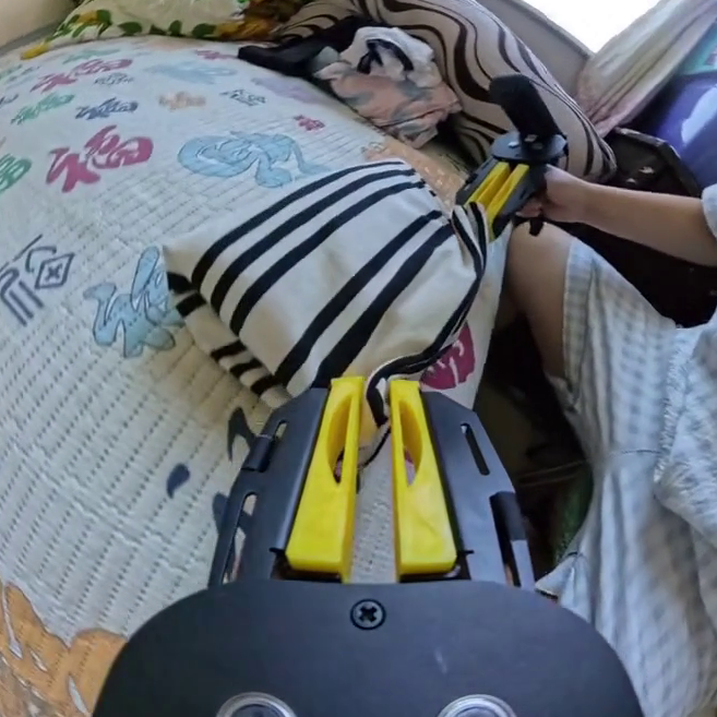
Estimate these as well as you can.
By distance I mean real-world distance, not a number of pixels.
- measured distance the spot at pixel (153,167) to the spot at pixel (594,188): 44.1 cm.
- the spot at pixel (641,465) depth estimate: 17.4 cm.
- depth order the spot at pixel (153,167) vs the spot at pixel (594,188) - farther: The spot at pixel (594,188).
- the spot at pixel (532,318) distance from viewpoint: 40.2 cm.
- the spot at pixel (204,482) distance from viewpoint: 13.4 cm.
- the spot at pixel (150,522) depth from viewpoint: 11.3 cm.
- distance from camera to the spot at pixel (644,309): 26.3 cm.
